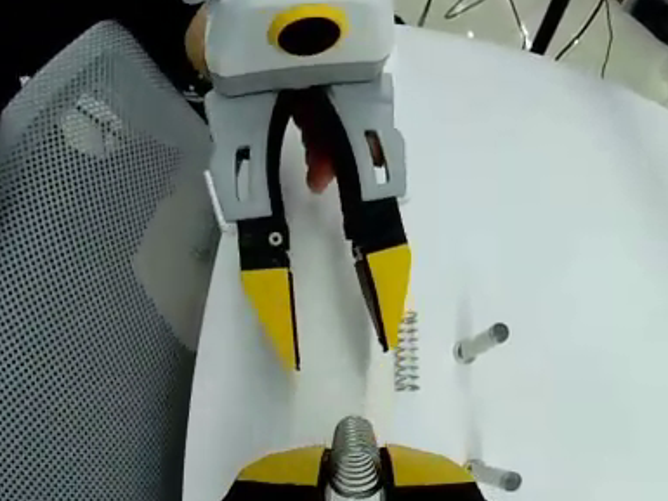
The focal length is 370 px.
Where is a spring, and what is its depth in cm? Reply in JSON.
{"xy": [406, 356], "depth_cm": 24.0}
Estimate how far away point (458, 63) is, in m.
0.37
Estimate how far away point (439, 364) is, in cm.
23.8
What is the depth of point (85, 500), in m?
0.16
